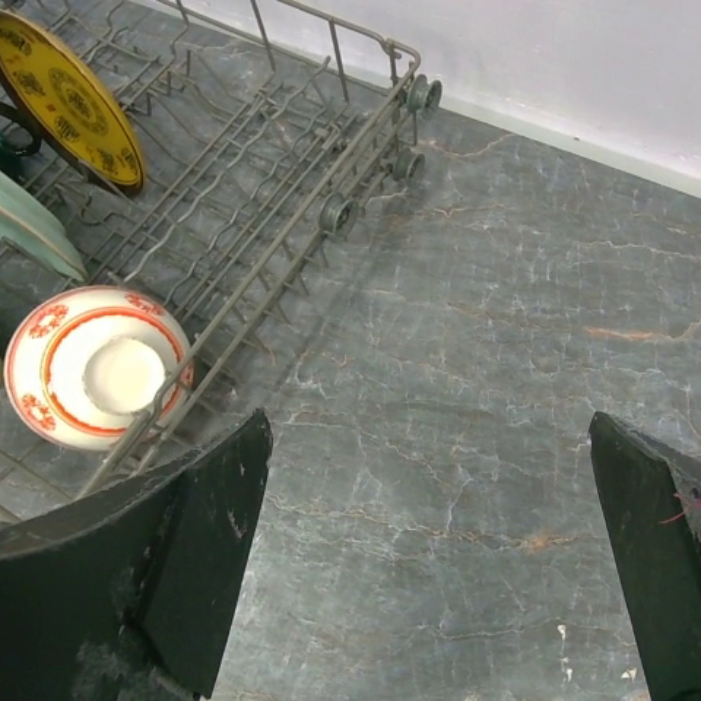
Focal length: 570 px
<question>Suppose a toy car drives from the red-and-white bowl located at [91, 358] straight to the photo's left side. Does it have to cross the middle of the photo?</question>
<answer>No</answer>
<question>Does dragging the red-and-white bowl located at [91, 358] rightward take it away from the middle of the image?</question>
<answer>No</answer>
